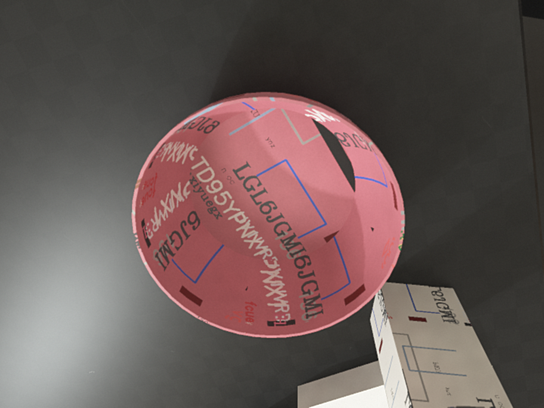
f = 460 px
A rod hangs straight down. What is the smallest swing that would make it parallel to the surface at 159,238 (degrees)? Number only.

13

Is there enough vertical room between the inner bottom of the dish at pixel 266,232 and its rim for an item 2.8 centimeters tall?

Yes.

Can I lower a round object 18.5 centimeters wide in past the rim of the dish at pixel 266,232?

No.

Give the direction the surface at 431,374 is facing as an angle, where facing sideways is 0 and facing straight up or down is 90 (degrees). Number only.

0

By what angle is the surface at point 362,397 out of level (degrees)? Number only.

0

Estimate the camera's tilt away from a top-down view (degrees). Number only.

26

